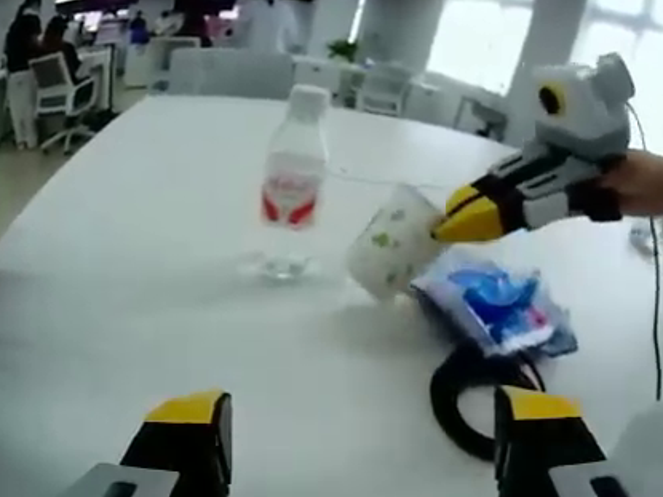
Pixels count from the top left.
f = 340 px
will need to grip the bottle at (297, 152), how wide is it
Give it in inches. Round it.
approximately 2 inches

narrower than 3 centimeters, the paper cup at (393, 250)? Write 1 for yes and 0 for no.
0

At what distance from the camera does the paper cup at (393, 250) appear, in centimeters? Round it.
approximately 25 centimeters

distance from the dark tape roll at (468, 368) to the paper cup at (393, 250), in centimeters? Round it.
approximately 13 centimeters

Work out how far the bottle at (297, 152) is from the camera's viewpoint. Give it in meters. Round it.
approximately 0.26 meters

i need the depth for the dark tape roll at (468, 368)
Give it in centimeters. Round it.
approximately 27 centimeters

